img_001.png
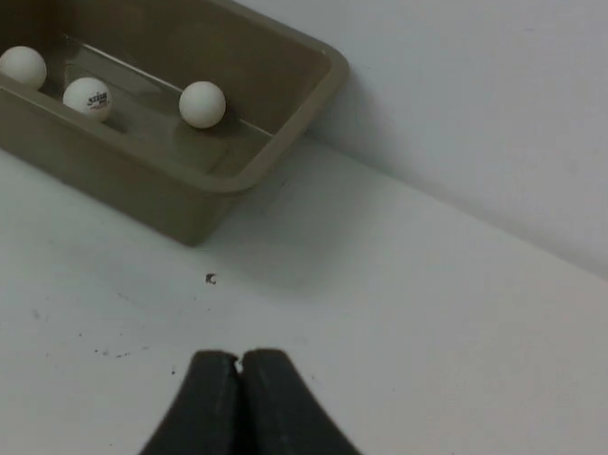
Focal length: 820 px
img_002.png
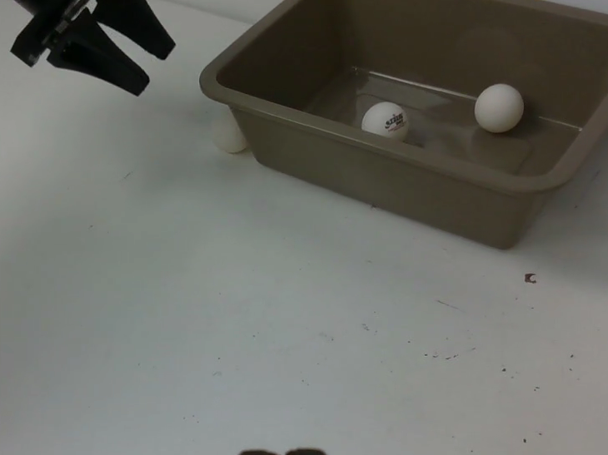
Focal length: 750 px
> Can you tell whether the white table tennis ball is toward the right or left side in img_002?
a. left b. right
b
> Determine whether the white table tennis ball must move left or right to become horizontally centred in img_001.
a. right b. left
a
